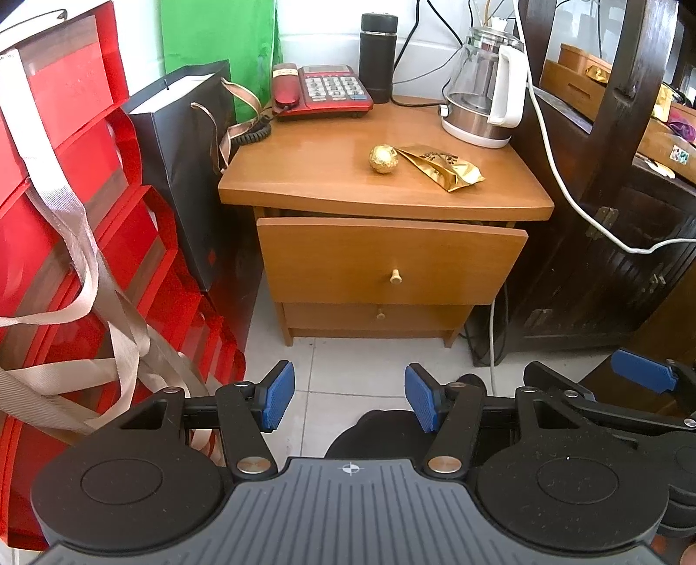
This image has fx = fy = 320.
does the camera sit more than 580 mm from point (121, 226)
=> No
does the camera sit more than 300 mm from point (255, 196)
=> Yes
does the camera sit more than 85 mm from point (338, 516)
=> No
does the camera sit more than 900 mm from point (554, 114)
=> No
